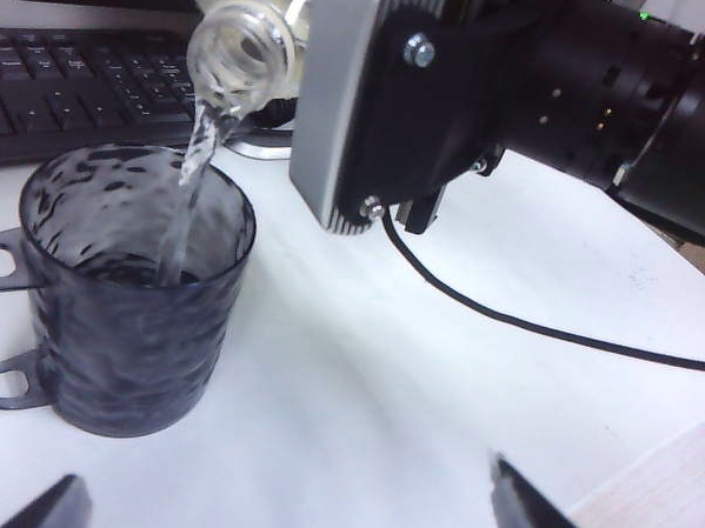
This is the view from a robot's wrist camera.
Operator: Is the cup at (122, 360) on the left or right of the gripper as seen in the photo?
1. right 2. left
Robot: 2
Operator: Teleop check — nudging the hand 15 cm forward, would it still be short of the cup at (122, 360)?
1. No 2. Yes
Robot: 1
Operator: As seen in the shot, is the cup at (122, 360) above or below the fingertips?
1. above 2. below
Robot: 1
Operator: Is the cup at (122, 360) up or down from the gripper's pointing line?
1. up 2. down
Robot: 2
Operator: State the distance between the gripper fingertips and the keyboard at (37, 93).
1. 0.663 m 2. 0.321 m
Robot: 2
